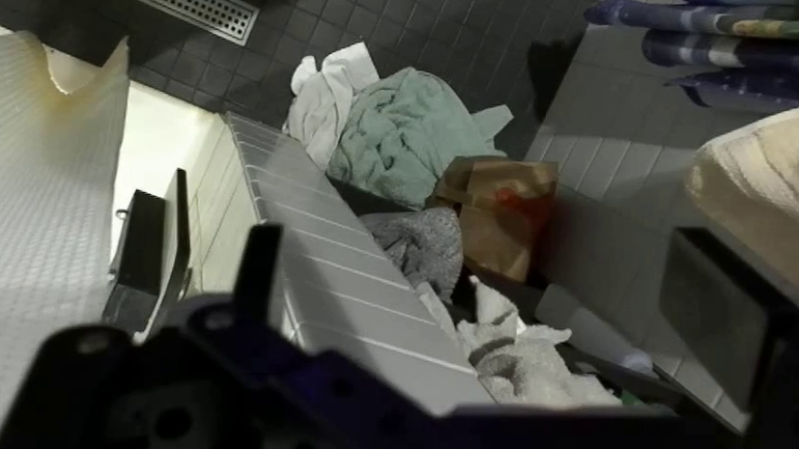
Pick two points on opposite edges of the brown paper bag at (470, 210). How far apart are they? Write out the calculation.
Actual size ~ 20.6 cm
Endpoints: (429, 202), (546, 227)
Size in pixels = sqrt((546 - 429)**2 + (227 - 202)**2) = 120 px
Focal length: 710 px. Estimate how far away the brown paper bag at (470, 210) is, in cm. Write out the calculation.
Distance from the camera = focal length * actual size / size in pixels = 710 * 20.6 / 120 = 121.9 cm
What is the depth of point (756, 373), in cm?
12.7
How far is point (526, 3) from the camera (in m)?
1.361
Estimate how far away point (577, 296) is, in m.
1.051
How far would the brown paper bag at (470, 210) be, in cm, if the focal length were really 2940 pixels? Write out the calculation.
Distance from the camera = focal length * actual size / size in pixels = 2940 * 20.6 / 120 = 504.7 cm
